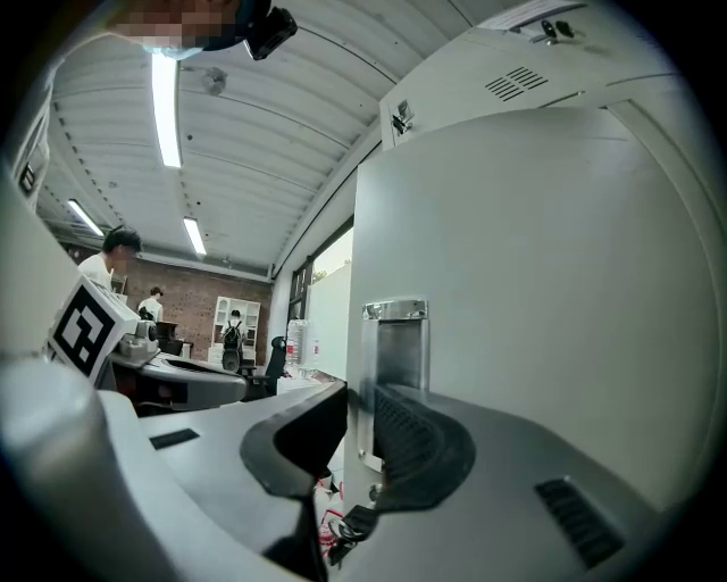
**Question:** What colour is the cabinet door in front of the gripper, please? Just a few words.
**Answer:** Light grey

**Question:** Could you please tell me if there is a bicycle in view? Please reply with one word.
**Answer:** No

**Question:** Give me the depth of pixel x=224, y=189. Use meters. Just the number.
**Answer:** 1.59

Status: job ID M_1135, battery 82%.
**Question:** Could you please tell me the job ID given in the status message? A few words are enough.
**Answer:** M_1135

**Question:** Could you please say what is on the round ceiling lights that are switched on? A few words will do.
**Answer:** The lit lights are long, not round.

